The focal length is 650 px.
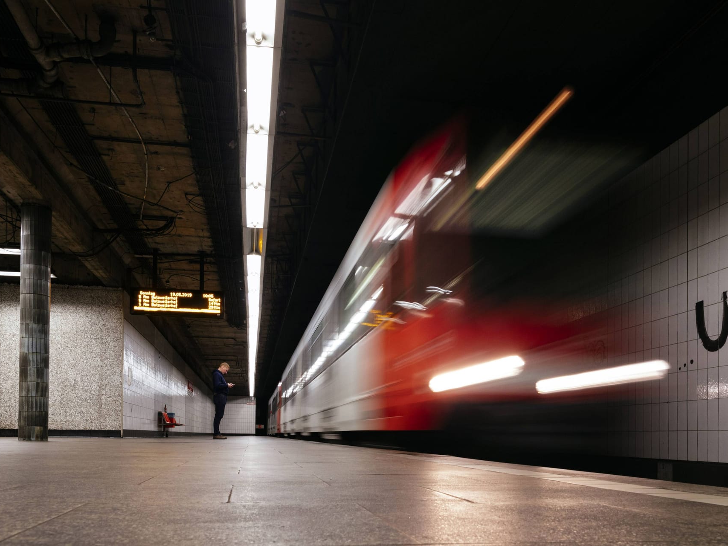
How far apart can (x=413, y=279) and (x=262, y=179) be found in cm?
464

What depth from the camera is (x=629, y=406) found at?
6764 mm

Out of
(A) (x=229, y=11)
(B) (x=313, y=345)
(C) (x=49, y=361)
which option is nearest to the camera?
(A) (x=229, y=11)

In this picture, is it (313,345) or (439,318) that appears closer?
(439,318)

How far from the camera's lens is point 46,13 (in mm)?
7870

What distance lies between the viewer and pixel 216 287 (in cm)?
2113

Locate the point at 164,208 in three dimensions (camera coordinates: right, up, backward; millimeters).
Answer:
(-4321, 1401, -14021)

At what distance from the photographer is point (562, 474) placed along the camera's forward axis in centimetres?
431

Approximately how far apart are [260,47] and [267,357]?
28.6 metres

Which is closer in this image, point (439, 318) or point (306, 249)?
point (439, 318)

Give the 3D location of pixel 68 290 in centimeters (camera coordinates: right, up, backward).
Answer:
(-774, -45, -1690)

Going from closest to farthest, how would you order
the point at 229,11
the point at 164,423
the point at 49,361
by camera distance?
the point at 229,11 < the point at 49,361 < the point at 164,423

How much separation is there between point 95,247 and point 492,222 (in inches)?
478

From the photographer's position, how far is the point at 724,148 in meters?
5.68

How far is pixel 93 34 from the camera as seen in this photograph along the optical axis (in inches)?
328

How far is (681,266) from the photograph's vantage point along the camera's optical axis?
20.2ft

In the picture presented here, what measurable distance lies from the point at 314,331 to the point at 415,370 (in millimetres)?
7253

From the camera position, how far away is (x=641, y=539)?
64.7 inches

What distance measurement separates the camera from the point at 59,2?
302 inches

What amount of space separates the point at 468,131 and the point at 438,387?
2.18 m

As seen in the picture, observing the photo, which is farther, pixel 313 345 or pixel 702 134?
pixel 313 345

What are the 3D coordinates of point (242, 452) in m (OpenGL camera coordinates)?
(-1.37, -2.02, -7.28)

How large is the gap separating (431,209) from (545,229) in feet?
3.16
